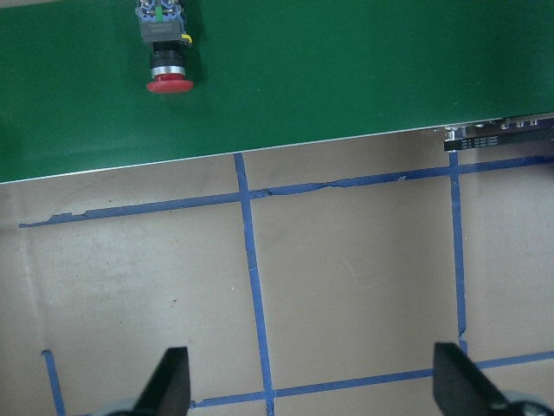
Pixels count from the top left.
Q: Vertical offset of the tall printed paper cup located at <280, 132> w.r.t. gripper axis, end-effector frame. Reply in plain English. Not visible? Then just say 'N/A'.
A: N/A
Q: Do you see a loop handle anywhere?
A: no
